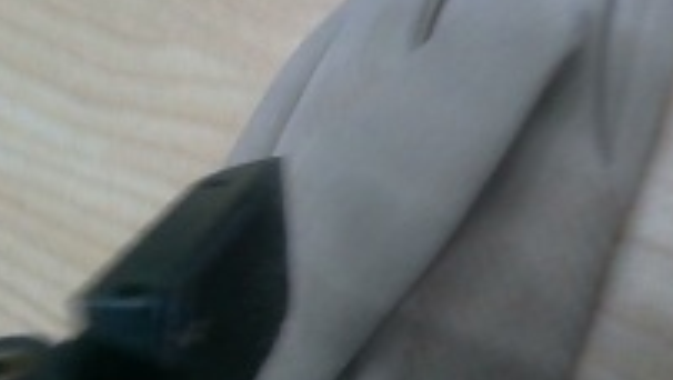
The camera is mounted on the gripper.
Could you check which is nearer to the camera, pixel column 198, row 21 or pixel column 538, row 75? Pixel column 538, row 75.
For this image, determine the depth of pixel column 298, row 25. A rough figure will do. 7 inches.
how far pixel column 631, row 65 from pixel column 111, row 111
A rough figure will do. 5 inches.
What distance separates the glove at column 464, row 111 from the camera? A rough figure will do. 5 inches.
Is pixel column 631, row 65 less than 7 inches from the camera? Yes.
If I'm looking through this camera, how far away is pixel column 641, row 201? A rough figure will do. 5 inches.
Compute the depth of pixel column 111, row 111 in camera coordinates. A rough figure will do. 7 inches.
